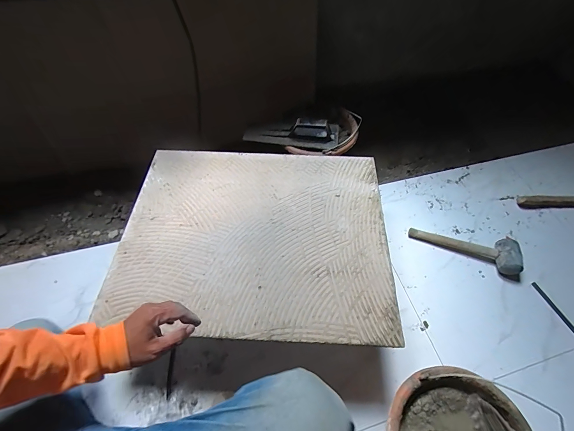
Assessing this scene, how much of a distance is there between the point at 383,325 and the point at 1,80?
51.33 inches

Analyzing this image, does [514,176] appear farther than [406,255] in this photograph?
Yes

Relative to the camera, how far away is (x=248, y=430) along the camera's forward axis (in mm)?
319

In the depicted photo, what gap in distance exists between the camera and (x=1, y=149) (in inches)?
39.99

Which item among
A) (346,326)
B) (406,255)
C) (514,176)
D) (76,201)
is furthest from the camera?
(514,176)

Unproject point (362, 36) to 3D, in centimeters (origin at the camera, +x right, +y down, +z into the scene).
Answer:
(30.9, -73.6, 118.4)

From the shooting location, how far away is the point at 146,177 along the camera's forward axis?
0.778 metres

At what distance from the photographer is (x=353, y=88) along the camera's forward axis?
4.441ft

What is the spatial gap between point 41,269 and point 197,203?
52.5cm

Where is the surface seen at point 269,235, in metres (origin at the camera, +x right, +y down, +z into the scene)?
(-0.041, 0.048, 0.675)

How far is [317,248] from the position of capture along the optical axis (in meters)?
0.658

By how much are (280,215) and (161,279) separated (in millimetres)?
301

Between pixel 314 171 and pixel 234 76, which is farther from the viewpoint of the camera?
pixel 234 76

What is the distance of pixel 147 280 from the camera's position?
61.6 cm

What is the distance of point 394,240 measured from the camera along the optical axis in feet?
2.936

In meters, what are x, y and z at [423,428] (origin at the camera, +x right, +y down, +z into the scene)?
(0.255, 0.397, 0.538)

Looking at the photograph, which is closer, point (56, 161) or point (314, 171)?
point (314, 171)

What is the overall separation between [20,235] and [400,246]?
119.7 cm

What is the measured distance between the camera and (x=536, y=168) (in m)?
1.106

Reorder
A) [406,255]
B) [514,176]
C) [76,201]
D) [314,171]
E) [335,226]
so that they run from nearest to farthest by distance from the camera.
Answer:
[335,226] → [314,171] → [406,255] → [76,201] → [514,176]

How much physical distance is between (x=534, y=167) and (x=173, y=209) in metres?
1.307

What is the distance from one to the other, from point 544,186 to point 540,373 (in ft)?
2.247

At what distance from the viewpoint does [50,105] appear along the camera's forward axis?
40.42 inches
